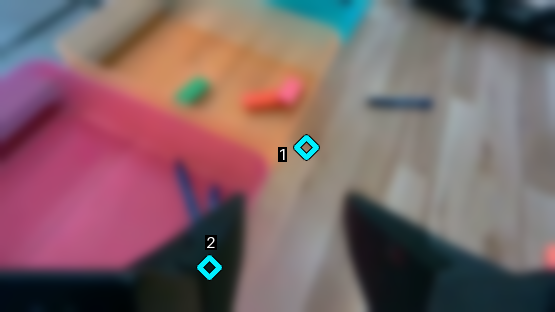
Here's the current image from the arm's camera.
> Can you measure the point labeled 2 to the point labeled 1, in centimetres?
Somewhere around 29.1 centimetres.
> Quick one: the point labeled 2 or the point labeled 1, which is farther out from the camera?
the point labeled 1
